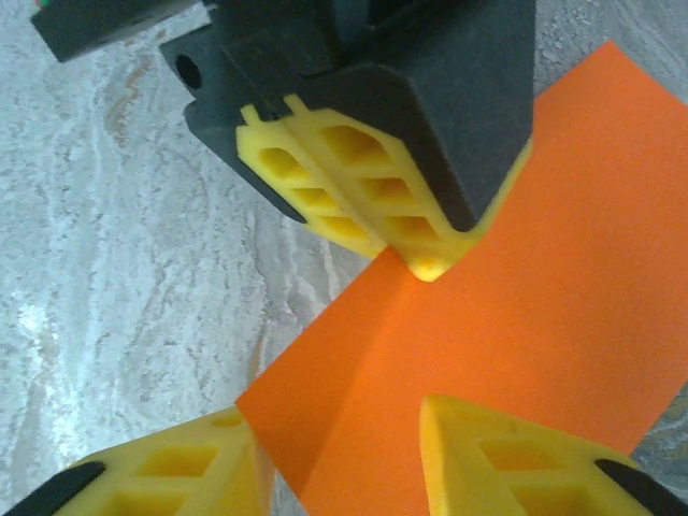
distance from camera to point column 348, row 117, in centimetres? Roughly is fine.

6

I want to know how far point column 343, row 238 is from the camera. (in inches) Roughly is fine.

4

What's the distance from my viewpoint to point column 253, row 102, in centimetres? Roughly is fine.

7

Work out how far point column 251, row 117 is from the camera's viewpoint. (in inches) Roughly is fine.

3

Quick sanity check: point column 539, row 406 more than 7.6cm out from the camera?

yes

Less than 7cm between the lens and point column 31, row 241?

no

